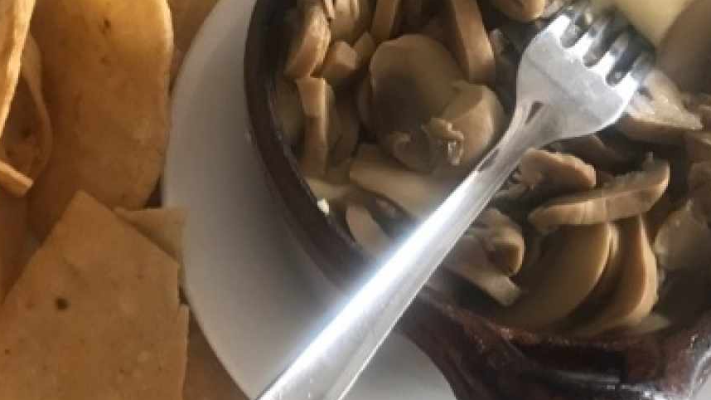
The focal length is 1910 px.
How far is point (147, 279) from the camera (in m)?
0.488
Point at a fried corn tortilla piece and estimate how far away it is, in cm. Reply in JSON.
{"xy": [108, 58], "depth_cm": 50.8}
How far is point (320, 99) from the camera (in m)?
0.462
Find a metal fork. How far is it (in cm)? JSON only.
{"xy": [343, 348], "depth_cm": 43.0}
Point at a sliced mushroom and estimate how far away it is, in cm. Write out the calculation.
Pixel: (606, 199)
Edge pixels: (532, 224), (669, 177)
Span in the image = √((669 − 532)² + (224 − 177)²) = 145 px
Physical span ≈ 3.4 cm
Depth = focal length × physical span ÷ span in the image = 1910 × 3.4 ÷ 145 = 44.8 cm
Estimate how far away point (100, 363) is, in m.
0.483
